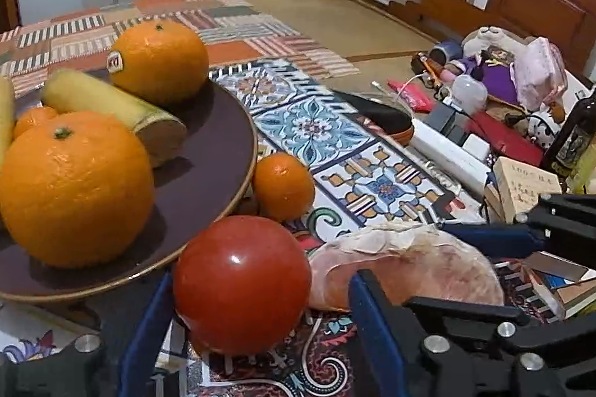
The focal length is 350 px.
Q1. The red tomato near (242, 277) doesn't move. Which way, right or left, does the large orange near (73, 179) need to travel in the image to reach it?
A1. right

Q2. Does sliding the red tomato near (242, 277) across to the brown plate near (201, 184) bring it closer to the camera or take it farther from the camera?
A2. farther

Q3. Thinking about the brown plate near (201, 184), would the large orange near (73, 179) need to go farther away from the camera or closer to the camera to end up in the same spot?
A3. farther

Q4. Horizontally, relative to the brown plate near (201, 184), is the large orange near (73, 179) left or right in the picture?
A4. left

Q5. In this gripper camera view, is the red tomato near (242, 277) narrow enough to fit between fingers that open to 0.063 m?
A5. yes

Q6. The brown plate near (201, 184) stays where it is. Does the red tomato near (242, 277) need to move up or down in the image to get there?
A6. up

